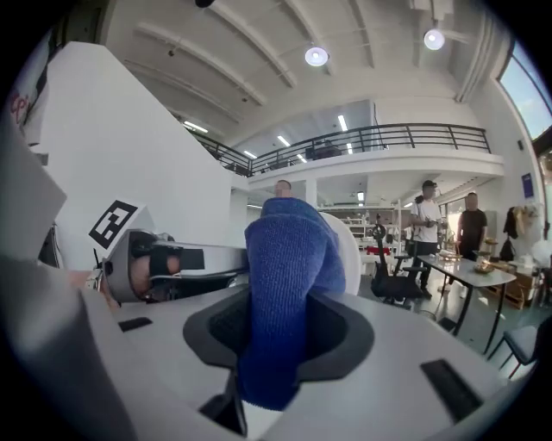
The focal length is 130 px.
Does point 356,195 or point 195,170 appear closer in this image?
point 195,170

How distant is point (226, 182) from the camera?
228.0cm

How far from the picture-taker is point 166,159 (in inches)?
53.13

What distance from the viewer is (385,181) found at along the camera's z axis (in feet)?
9.189

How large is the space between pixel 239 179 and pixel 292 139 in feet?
12.325

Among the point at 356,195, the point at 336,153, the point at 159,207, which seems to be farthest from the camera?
the point at 356,195

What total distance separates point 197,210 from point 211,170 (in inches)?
28.79

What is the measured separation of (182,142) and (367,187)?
179.73 inches

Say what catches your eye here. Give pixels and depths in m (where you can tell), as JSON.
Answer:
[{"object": "cloth", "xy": [290, 294], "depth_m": 0.091}, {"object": "plate", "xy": [348, 250]}]

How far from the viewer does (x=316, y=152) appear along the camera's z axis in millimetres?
3505

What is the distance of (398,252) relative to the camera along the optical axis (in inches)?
83.01

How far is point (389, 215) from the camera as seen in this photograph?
8.026 feet

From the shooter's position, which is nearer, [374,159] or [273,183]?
[374,159]

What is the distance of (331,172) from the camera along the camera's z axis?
114.86 inches

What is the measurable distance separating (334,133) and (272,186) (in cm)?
239.6

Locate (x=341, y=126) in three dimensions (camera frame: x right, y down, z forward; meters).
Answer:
(2.698, -4.141, 4.620)

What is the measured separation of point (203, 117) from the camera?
15.718ft

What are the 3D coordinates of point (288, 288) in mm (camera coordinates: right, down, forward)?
(7, 51, 92)
